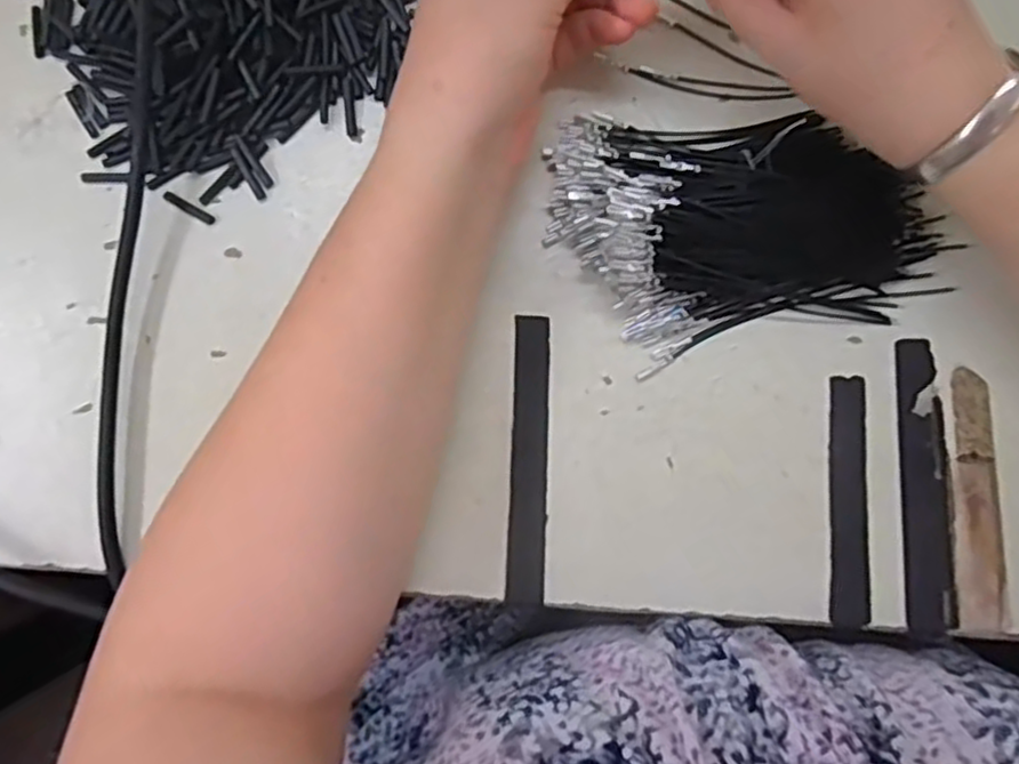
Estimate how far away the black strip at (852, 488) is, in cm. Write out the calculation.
Edges: (849, 376), (849, 630)
Real span ≈ 10.3 cm
Span in the image = 630 - 376 = 254 px
Focal length ≈ 780 px
Depth = focal length * real span / span in the image = 780 * 10.3 / 254 = 31.6 cm
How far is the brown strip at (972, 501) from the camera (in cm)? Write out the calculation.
Edges: (969, 368), (983, 636)
Real span ≈ 10.9 cm
Span in the image = sqrt((983 - 969)^2 + (636 - 368)^2) = 268 px
Depth = focal length * real span / span in the image = 780 * 10.9 / 268 = 31.7 cm
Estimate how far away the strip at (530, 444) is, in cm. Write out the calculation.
Edges: (533, 316), (524, 607)
Real span ≈ 12.2 cm
Span in the image = sqrt((533 - 524)^2 + (607 - 316)^2) = 291 px
Depth = focal length * real span / span in the image = 780 * 12.2 / 291 = 32.7 cm
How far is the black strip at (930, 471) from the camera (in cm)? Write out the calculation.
Edges: (918, 339), (931, 639)
Real span ≈ 12.2 cm
Span in the image = sqrt((931 - 918)^2 + (639 - 339)^2) = 300 px
Depth = focal length * real span / span in the image = 780 * 12.2 / 300 = 31.7 cm
